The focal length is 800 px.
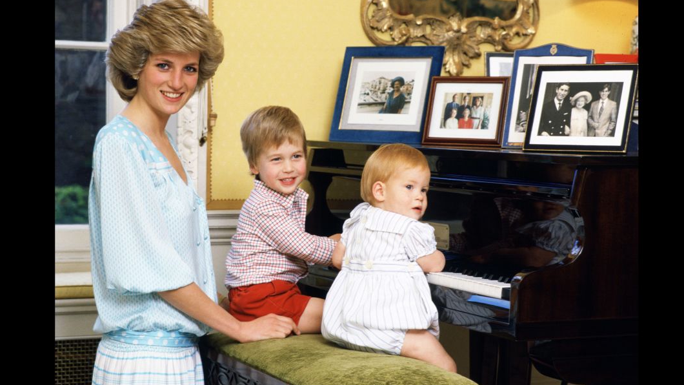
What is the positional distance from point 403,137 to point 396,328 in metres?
1.13

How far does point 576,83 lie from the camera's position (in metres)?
2.53

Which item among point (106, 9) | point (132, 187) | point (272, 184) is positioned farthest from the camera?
point (106, 9)

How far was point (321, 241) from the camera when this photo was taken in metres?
2.40

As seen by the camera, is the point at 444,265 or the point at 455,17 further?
the point at 455,17

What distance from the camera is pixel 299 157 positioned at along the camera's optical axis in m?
2.46

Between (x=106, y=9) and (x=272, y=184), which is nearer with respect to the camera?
(x=272, y=184)

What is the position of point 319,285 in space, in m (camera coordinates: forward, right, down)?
(2.81, -0.08, 0.33)

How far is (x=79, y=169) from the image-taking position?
3601 millimetres

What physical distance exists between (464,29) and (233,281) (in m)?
1.72

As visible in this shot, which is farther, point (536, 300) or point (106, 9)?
point (106, 9)

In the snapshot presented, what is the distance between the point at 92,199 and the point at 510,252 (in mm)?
1252

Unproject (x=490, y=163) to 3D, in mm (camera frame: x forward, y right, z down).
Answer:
(2488, 462, -92)

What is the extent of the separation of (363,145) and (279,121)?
1.72 ft

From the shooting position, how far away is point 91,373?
131 inches

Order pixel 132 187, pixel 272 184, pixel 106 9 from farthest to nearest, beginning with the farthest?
1. pixel 106 9
2. pixel 272 184
3. pixel 132 187

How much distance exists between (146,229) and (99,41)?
5.96ft

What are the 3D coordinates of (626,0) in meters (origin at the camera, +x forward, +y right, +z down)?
(3.65, 1.31, -0.88)

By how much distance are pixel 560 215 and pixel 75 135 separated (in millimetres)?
2243

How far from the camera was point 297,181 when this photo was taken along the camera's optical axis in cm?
248

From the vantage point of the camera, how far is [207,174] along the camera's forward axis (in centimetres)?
343

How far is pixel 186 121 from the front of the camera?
10.8 feet

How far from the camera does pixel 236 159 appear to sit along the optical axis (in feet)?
11.4
